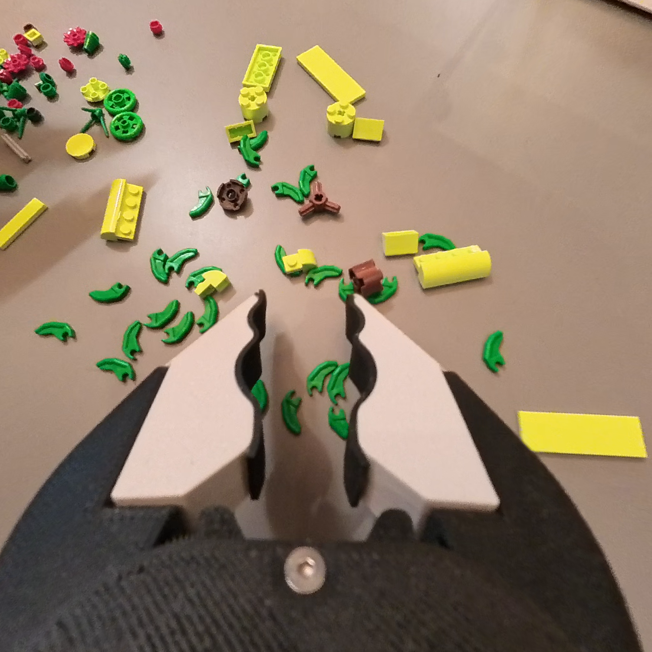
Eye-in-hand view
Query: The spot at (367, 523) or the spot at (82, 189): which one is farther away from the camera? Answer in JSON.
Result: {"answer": "spot at (82, 189)"}
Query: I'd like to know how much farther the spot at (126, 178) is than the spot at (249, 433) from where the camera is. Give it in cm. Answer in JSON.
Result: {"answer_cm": 11.7}
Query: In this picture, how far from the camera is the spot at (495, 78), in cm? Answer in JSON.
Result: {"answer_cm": 21.2}
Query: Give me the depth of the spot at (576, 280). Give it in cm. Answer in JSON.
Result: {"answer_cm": 17.5}
